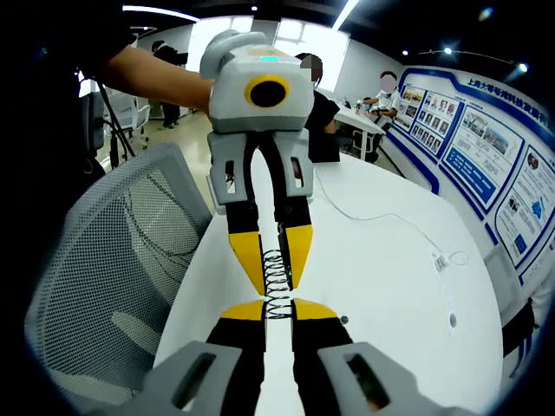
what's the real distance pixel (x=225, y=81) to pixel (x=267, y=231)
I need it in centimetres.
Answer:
27.7 centimetres
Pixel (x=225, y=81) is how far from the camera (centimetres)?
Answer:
8.3 centimetres
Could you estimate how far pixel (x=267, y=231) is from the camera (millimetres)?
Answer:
337 millimetres
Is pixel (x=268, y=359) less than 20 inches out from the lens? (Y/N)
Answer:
Y
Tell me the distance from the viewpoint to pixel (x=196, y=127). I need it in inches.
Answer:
102.2 inches
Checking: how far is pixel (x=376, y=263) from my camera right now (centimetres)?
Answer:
33.4 centimetres
